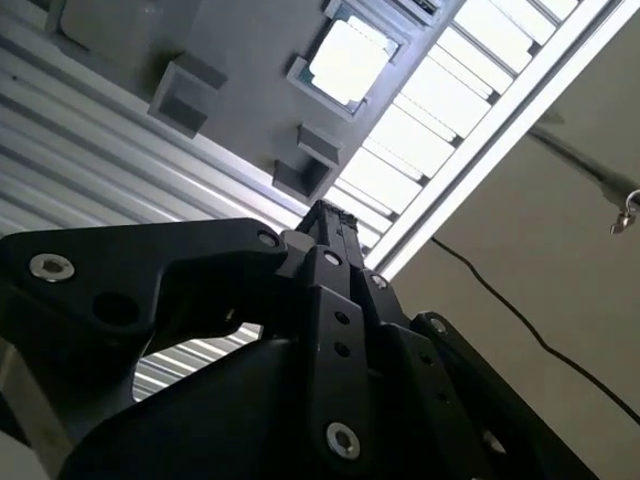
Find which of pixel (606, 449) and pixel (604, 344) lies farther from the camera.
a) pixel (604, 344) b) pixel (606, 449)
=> b)
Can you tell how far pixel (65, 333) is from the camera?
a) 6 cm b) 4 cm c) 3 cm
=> a)
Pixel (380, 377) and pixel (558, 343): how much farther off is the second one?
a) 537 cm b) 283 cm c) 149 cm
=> c)
